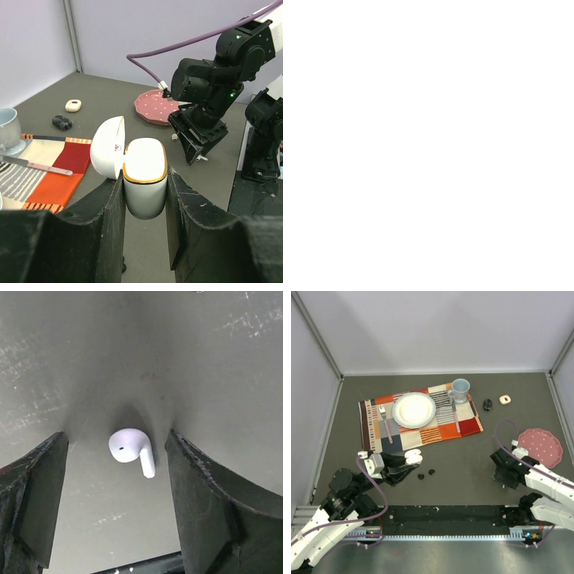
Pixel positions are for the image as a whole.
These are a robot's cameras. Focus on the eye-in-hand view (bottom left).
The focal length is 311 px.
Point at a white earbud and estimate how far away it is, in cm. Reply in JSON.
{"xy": [130, 448], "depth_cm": 14.7}
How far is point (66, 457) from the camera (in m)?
0.152
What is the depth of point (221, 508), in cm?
7.0
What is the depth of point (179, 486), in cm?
11.7
